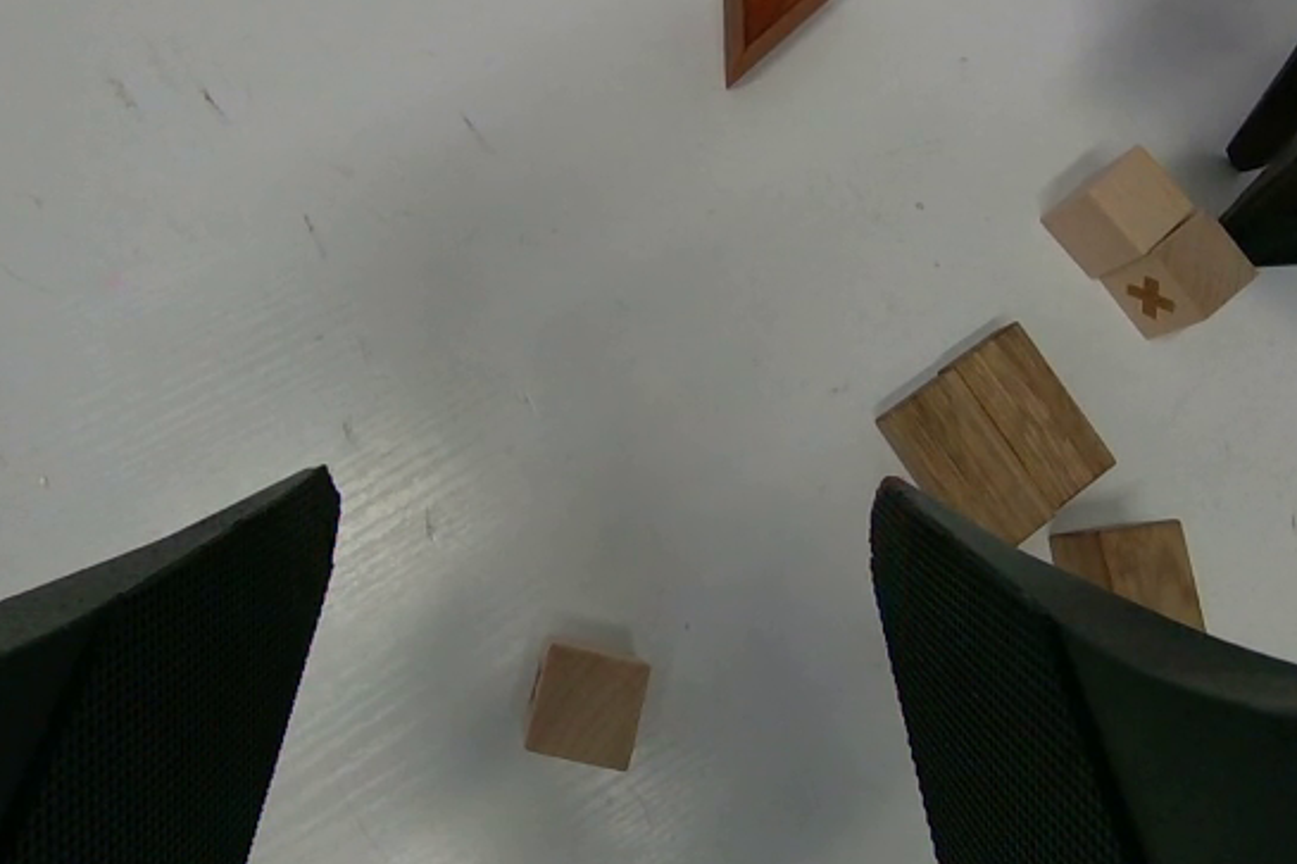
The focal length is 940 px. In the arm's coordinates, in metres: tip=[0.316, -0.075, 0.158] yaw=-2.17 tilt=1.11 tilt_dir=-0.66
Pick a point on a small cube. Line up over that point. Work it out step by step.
Small cube: pixel (586, 691)
Going straight down, the gripper lands at: (557, 541)
Gap right in the picture ~ 0.009 m
Gap up in the picture ~ -0.043 m
Picture right, in the arm's axes = (cos(yaw), sin(yaw)) = (cos(-2.17), sin(-2.17)) = (-0.564, -0.826)
Picture up, in the arm's axes = (-sin(yaw), cos(yaw)) = (0.826, -0.564)
Move = gap right * picture right + gap up * picture up = 0.009 * (-0.564, -0.826) + (-0.043) * (0.826, -0.564) = (-0.041, 0.017) m
Goal = tip + move = (0.316, -0.075) + (-0.041, 0.017) = (0.275, -0.058) m
Length of the move = sqrt((-0.041)**2 + 0.017**2) = 0.044 m
Already lined up (within 0.02 m)? 0.044 >= 0.02, so no
